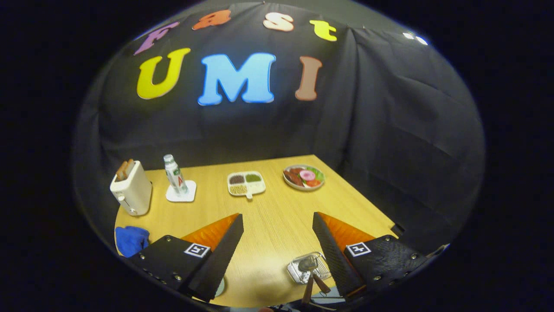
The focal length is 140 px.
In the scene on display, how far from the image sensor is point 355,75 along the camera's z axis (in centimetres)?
62.3

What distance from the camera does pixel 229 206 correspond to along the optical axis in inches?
18.34

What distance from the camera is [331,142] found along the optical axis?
875 millimetres

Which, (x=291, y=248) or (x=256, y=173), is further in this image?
(x=256, y=173)

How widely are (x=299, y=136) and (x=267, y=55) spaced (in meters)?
0.546

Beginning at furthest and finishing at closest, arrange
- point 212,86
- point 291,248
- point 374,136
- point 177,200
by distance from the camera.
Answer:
point 374,136 → point 212,86 → point 177,200 → point 291,248

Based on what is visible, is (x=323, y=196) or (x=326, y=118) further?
(x=326, y=118)

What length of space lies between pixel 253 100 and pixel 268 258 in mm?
705

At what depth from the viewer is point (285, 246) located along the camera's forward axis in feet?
1.129

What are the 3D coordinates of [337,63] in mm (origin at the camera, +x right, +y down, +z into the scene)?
(340, -655, 593)

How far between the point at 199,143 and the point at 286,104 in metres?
0.489

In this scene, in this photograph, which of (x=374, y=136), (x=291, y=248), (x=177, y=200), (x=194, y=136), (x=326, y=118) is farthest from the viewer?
(x=326, y=118)

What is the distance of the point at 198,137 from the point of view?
22.78 inches

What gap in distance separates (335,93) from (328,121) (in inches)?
8.20

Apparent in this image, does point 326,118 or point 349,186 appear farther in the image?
point 326,118

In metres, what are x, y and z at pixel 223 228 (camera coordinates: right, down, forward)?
(-0.053, 0.074, 0.106)

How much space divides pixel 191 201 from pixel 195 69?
2.126 feet

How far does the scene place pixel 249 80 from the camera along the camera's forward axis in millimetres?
526

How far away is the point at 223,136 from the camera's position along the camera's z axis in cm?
62.8

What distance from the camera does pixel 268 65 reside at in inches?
20.00

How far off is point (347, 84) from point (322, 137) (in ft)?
1.446

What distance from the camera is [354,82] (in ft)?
2.127

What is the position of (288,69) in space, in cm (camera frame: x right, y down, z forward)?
(3.4, -49.7, 54.9)
